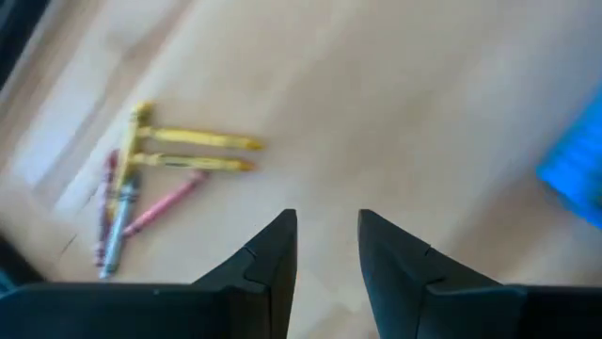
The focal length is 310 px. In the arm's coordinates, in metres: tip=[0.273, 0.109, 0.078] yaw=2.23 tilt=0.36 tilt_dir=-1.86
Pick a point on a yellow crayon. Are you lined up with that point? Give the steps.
Yellow crayon: pixel (198, 163)
Spot straight below the gripper: (348, 193)
Error right in the image ≈ -0.104 m
Error up in the image ≈ 0.019 m
Image right, in the arm's axes = (cos(yaw), sin(yaw)) = (cos(2.23), sin(2.23)) = (-0.612, 0.790)
Image up, in the arm's axes = (-sin(yaw), cos(yaw)) = (-0.790, -0.612)
Move = error right × image right + error up × image up = -0.104 × (-0.612, 0.790) + 0.019 × (-0.790, -0.612) = (0.049, -0.094) m
Target = tip + move = (0.273, 0.109) + (0.049, -0.094) = (0.322, 0.015) m
Distance to move = √(0.049² + (-0.094)²) = 0.106 m
Lined up (within 0.02 m)? 0.106 ≥ 0.02, so no
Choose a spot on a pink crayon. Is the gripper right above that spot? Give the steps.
Pink crayon: pixel (179, 194)
Spot straight below the gripper: (348, 193)
Error right in the image ≈ -0.122 m
Error up in the image ≈ -0.004 m
Image right, in the arm's axes = (cos(yaw), sin(yaw)) = (cos(2.23), sin(2.23)) = (-0.612, 0.790)
Image up, in the arm's axes = (-sin(yaw), cos(yaw)) = (-0.790, -0.612)
Move = error right × image right + error up × image up = -0.122 × (-0.612, 0.790) + (-0.004) × (-0.790, -0.612) = (0.078, -0.094) m
Target = tip + move = (0.273, 0.109) + (0.078, -0.094) = (0.351, 0.015) m
Distance to move = √(0.078² + (-0.094)²) = 0.122 m
Lined up (within 0.02 m)? 0.122 ≥ 0.02, so no
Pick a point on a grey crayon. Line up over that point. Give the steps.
Grey crayon: pixel (128, 197)
Spot straight below the gripper: (348, 193)
Error right in the image ≈ -0.162 m
Error up in the image ≈ -0.006 m
Image right, in the arm's axes = (cos(yaw), sin(yaw)) = (cos(2.23), sin(2.23)) = (-0.612, 0.790)
Image up, in the arm's axes = (-sin(yaw), cos(yaw)) = (-0.790, -0.612)
Move = error right × image right + error up × image up = -0.162 × (-0.612, 0.790) + (-0.006) × (-0.790, -0.612) = (0.104, -0.124) m
Target = tip + move = (0.273, 0.109) + (0.104, -0.124) = (0.377, -0.015) m
Distance to move = √(0.104² + (-0.124)²) = 0.162 m
Already lined up (within 0.02 m)? 0.162 ≥ 0.02, so no
